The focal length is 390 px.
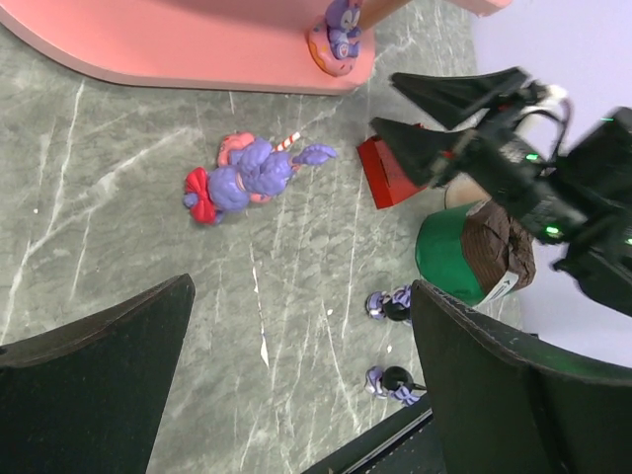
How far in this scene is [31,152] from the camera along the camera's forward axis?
0.241 m

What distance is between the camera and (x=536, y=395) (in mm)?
63

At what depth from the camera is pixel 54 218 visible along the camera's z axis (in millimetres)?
245

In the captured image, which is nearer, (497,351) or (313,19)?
(497,351)

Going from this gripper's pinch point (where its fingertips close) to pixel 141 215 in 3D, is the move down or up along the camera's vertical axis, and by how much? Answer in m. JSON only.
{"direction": "up", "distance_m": 0.035}

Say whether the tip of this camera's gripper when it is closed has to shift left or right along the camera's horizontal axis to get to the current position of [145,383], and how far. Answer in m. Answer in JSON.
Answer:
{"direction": "left", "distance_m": 0.043}

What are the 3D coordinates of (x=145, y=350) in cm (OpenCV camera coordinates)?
(-4.8, 3.2, 11.0)

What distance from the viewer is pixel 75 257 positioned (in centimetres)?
25.0

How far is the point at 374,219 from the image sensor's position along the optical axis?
1.544 feet

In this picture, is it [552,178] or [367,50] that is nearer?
[552,178]

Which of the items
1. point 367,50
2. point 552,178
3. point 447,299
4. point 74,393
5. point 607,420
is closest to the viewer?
point 607,420

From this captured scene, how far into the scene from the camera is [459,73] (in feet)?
2.325

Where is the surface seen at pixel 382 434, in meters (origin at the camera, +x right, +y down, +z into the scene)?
(0.077, 0.221, 0.433)

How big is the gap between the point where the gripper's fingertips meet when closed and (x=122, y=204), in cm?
18.6

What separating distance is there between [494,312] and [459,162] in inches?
16.26

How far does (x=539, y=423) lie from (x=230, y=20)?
36.0 cm

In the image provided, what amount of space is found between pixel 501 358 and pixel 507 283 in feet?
1.366

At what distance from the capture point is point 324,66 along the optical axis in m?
0.392

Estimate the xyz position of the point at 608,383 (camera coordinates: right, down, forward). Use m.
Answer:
(0.037, 0.018, 0.047)

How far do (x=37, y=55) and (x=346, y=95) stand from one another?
31.4 cm

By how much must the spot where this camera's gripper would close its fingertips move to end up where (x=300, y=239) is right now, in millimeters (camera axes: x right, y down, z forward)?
(-8, -18, 235)

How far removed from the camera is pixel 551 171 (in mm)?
333

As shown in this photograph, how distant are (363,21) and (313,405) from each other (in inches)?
16.44

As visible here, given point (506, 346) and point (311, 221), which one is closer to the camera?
point (506, 346)

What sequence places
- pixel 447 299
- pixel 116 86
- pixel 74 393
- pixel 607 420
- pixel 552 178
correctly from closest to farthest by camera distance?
1. pixel 607 420
2. pixel 74 393
3. pixel 447 299
4. pixel 116 86
5. pixel 552 178

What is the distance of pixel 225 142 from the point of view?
32.2cm

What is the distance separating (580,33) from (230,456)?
859 millimetres
